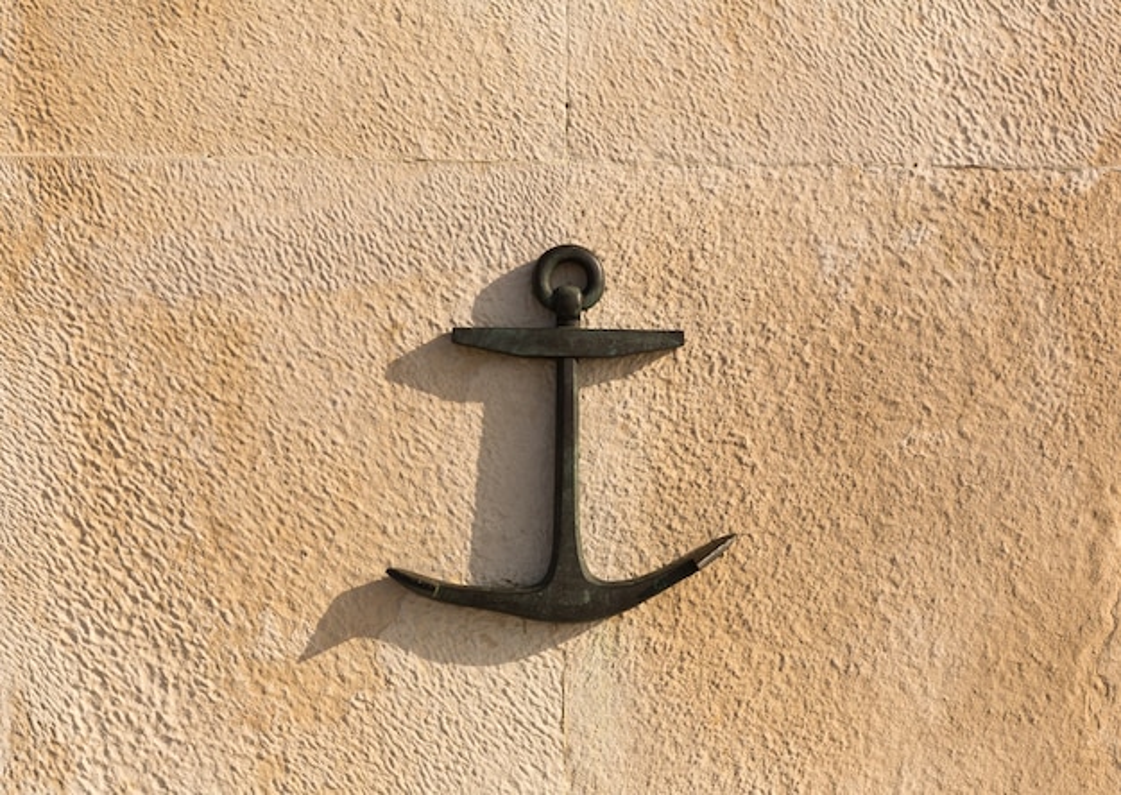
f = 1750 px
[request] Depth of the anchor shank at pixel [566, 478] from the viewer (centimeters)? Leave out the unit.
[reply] 188
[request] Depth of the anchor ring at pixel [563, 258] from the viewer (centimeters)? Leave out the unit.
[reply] 190
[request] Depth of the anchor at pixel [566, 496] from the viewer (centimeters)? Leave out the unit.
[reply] 187
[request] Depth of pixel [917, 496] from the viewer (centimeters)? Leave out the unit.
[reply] 195
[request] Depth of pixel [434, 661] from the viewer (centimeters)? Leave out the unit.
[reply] 189
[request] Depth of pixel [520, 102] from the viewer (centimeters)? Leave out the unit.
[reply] 193
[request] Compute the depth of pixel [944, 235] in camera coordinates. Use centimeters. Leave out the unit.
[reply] 197
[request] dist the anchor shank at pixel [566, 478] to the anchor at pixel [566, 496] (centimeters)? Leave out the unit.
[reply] 2
